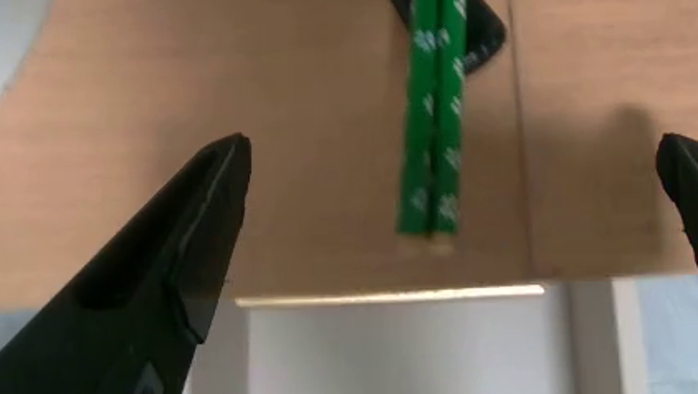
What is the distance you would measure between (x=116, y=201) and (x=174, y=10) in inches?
2.22

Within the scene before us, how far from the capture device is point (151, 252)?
0.094 metres

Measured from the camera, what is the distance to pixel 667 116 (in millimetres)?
136

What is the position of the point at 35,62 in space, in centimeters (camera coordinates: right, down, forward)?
(-8.9, -3.9, 16.5)

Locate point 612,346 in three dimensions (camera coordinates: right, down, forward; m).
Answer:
(0.206, 0.117, 0.409)

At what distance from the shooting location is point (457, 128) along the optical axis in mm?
140

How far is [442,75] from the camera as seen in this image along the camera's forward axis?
0.140m

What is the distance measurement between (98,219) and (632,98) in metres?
0.149

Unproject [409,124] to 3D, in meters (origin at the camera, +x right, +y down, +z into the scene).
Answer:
(0.016, -0.019, 0.142)

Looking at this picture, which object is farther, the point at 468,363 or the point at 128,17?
the point at 468,363

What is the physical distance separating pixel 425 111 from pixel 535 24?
4.1 cm

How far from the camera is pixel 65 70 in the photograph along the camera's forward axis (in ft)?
0.537

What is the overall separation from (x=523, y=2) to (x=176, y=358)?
0.405ft

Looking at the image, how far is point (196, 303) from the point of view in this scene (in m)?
0.098

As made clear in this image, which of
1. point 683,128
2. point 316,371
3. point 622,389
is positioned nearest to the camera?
point 683,128

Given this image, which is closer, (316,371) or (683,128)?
(683,128)

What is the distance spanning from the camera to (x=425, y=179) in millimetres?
142

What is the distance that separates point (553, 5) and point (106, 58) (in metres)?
0.128

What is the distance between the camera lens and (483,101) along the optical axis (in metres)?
0.145

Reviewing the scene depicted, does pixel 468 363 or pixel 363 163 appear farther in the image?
pixel 468 363

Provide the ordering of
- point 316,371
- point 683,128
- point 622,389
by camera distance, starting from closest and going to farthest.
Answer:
1. point 683,128
2. point 622,389
3. point 316,371

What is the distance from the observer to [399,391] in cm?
54.1

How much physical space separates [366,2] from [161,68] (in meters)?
0.061
